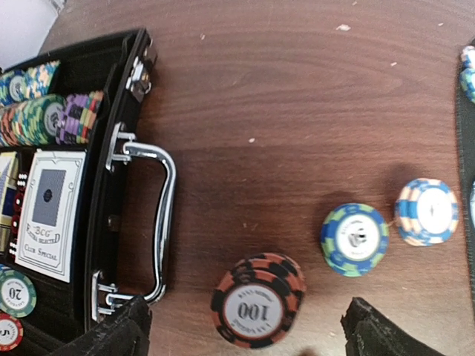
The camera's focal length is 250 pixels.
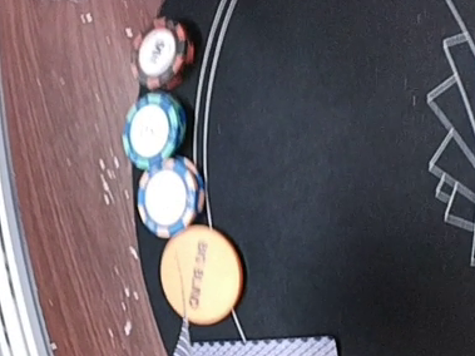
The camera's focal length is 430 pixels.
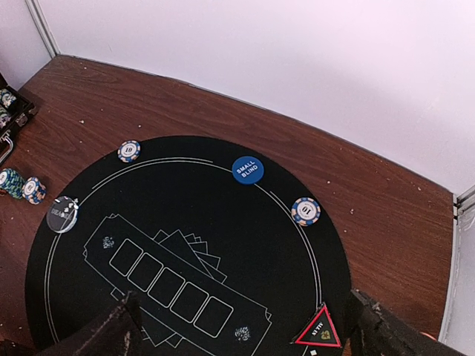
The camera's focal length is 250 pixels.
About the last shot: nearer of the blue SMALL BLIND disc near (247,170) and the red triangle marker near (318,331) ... red triangle marker
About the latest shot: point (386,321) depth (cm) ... 6.3
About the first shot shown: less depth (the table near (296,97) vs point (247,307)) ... point (247,307)
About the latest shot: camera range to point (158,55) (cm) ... 46.6
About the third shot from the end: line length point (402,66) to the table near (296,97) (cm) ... 10.7
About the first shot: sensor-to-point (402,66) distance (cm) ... 17.1
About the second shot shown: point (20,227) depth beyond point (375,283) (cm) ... 13.7
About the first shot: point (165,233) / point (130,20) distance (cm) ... 22.7
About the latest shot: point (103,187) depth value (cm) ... 35.9
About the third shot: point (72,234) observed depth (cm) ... 31.7
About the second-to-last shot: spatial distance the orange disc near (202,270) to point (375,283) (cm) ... 8.6
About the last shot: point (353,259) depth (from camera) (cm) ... 31.9
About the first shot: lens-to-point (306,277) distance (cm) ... 14.4
